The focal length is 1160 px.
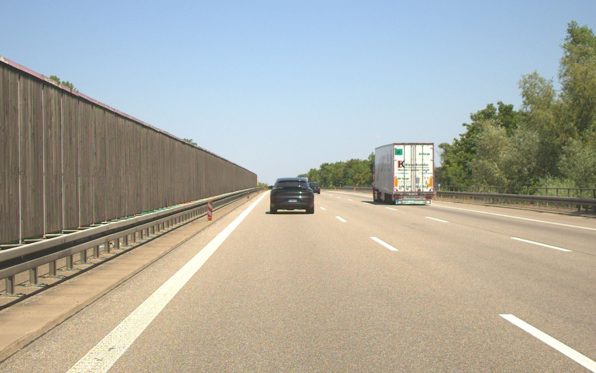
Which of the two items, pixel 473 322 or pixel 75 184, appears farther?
pixel 75 184

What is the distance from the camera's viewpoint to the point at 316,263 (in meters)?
21.5

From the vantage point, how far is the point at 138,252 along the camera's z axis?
22.9m

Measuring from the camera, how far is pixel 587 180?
6684cm

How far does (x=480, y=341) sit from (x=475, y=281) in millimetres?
6985

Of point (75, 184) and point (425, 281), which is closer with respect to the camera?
point (425, 281)

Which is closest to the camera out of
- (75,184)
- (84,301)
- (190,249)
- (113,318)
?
(113,318)

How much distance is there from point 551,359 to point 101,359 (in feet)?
12.8

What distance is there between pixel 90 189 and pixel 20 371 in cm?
1666

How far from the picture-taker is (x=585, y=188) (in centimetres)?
6509

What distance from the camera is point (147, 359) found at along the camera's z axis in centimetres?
993

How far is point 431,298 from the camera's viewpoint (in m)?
15.3

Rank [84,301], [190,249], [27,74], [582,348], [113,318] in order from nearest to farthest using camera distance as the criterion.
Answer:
[582,348] → [113,318] → [84,301] → [27,74] → [190,249]

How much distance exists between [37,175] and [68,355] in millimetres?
10582

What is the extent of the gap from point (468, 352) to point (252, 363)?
2049 millimetres

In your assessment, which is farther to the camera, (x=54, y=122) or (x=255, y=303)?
(x=54, y=122)

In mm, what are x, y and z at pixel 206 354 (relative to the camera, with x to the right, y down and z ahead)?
(-807, 1468, 10247)

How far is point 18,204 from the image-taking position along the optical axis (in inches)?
740

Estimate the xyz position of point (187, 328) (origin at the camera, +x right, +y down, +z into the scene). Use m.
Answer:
(-1.14, 1.45, 11.99)

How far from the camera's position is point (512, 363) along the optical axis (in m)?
9.87

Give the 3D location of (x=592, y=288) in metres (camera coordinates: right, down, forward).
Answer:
(4.35, 1.49, 17.22)

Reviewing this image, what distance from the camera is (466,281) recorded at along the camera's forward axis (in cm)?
1809

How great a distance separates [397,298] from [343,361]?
555cm
